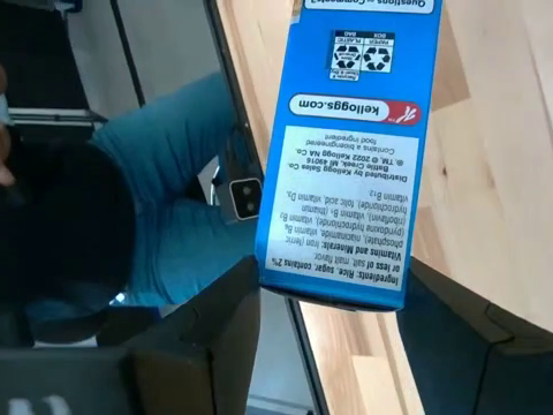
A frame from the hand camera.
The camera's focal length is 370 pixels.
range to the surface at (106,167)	75 cm
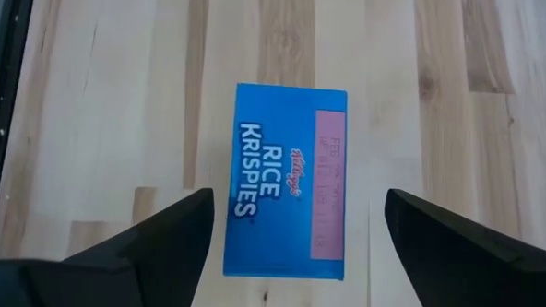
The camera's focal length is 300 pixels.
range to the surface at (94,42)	24 cm
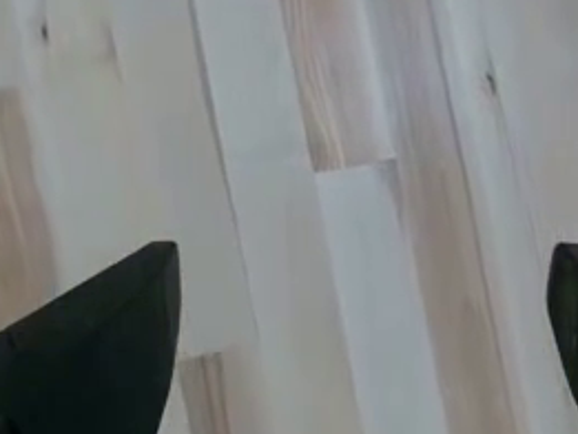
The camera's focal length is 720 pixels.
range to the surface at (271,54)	37 cm
